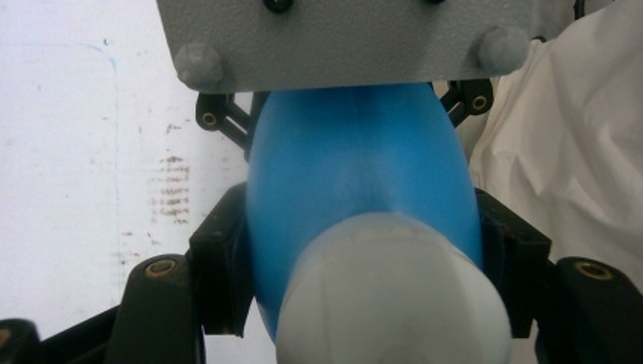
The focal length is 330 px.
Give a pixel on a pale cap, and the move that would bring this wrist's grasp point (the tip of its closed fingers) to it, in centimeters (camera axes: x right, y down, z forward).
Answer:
(390, 296), offset (0.1, 1.1, -6.1)

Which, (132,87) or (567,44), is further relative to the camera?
(567,44)

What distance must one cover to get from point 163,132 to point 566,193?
1.476ft

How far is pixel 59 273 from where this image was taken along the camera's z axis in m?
0.351

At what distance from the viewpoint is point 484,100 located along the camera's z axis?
0.331ft

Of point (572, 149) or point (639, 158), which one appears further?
point (572, 149)

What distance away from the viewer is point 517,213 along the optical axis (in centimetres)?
41.6

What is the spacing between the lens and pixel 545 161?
0.394m

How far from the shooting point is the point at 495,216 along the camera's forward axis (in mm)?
83

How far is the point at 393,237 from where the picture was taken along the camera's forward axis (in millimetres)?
60

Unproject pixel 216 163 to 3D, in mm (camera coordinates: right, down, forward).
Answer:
(-111, -20, 346)

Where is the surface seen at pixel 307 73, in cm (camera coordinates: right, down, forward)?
(-0.3, -2.0, 6.0)

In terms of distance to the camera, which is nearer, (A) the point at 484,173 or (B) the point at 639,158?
(B) the point at 639,158

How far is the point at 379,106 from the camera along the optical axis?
77 mm

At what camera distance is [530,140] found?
1.342 feet

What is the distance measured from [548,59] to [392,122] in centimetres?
46.6

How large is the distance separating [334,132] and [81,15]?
400 millimetres

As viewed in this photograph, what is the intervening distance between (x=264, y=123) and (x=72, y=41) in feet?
1.234
